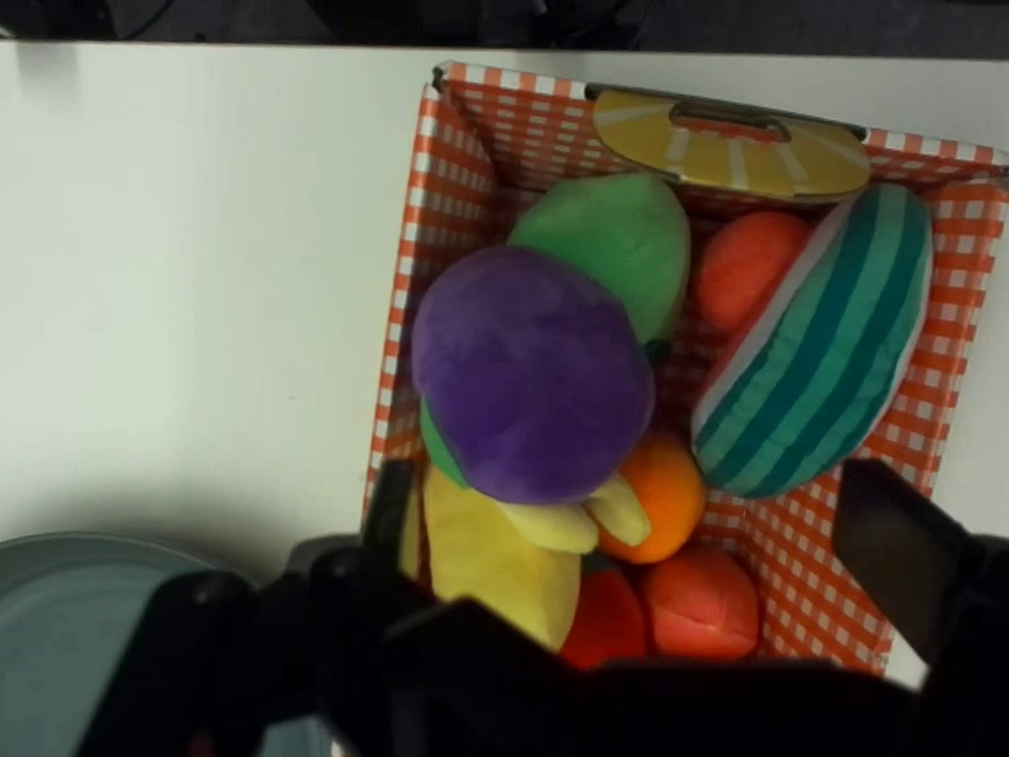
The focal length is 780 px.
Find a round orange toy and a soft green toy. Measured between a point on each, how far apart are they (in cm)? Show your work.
Round orange toy: at (670, 496), depth ≈ 30.5 cm
Soft green toy: at (623, 228), depth ≈ 26.7 cm
Gap across the image ≈ 10.0 cm
Depth gap = 30.5 − 26.7 = 3.8 cm
Straight-line distance = √(gap across the image² + depth gap²) = √(10.0² + 3.8²) = 10.7 cm
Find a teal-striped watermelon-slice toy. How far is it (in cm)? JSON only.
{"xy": [821, 350], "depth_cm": 24.2}
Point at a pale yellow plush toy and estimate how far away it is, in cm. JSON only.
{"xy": [490, 559], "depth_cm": 25.0}
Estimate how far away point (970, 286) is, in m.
0.24
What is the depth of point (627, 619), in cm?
30.6
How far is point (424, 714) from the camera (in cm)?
9.5
